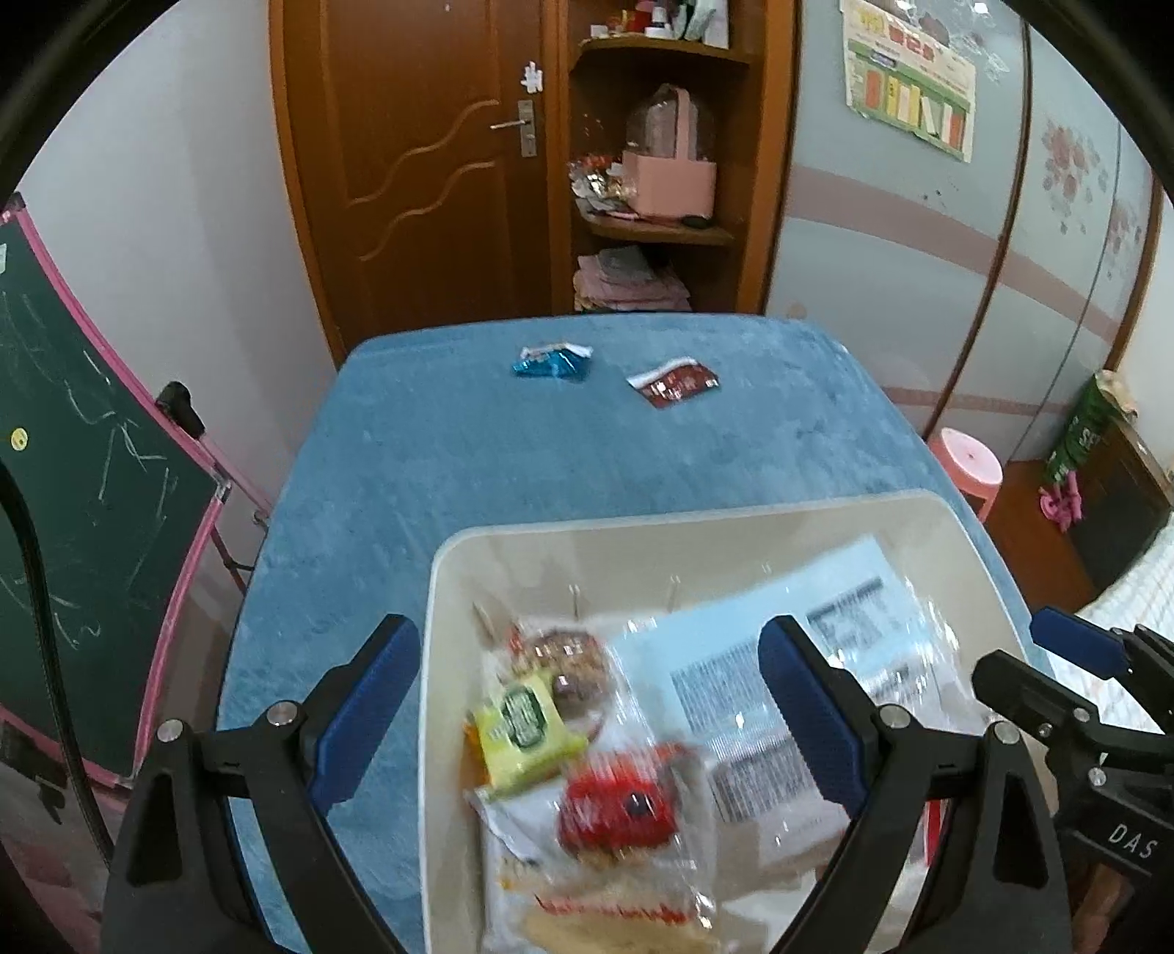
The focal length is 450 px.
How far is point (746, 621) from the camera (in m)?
0.18
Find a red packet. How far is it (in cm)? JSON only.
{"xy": [624, 800], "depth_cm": 12.3}
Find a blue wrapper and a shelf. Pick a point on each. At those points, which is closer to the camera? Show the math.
Blue wrapper: at (552, 362), depth ≈ 45.1 cm
Shelf: at (654, 228), depth ≈ 79.1 cm
Depths: 45.1 < 79.1
Closer to the camera: blue wrapper
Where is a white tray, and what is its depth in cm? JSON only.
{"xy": [441, 573], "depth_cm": 20.2}
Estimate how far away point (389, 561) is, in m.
0.30
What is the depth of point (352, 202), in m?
1.07
